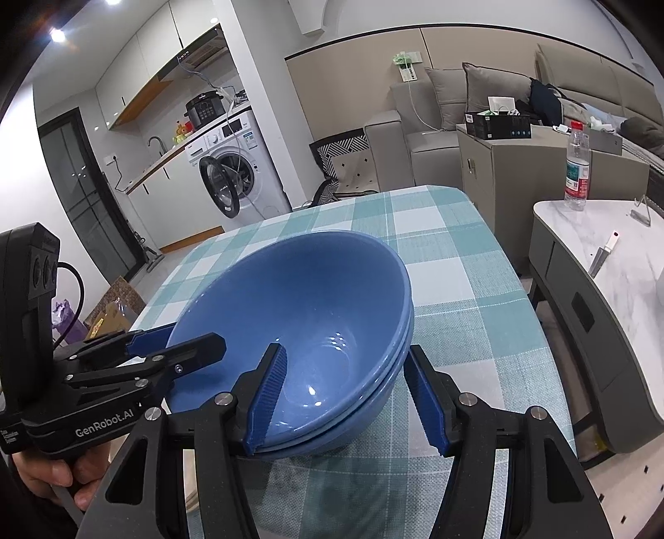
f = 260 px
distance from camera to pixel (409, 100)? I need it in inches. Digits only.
53.2

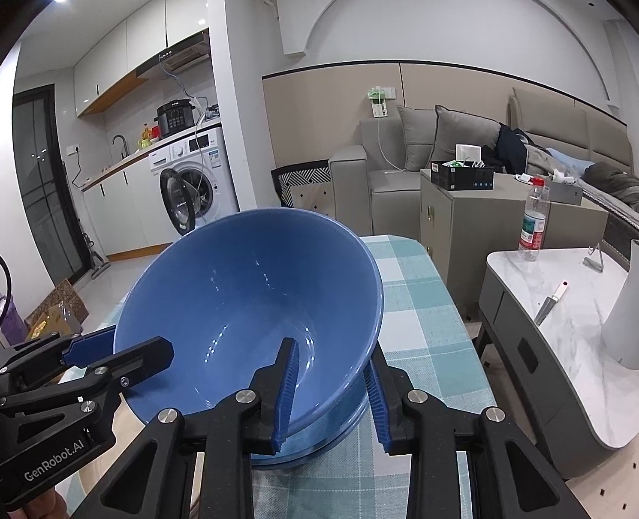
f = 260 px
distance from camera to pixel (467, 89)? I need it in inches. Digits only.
58.2

